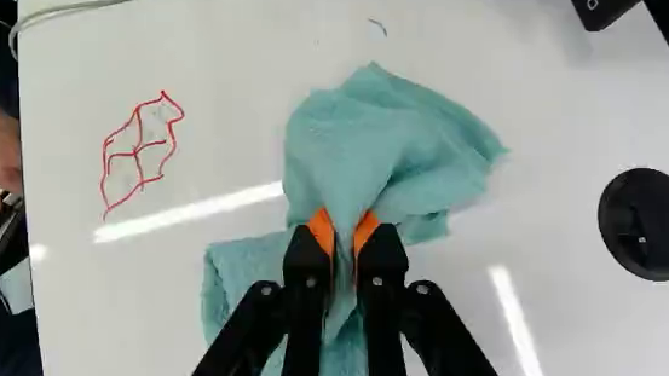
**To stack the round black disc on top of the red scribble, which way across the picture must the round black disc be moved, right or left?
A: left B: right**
A

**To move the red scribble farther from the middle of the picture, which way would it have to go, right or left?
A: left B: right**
A

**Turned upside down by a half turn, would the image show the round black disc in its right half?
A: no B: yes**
A

